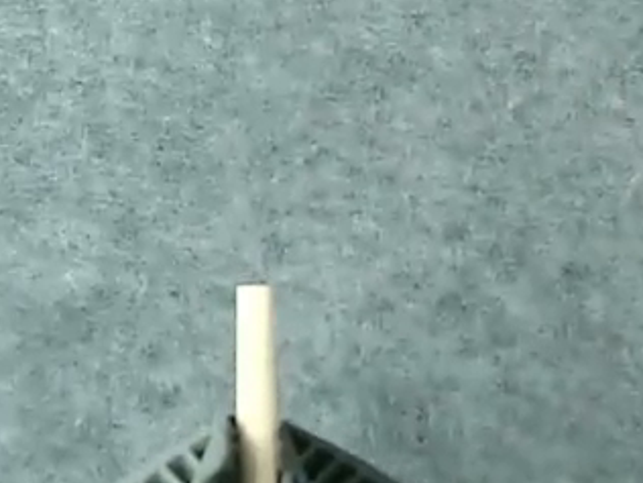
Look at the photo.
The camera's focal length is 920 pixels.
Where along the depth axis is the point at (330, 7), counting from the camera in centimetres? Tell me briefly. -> Roughly 25.9 centimetres.
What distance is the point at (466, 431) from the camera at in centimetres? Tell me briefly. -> The depth is 20.3 centimetres.
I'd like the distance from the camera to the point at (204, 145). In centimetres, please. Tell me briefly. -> 23.3 centimetres.
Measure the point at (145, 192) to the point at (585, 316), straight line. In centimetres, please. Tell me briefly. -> 11.0 centimetres or so.
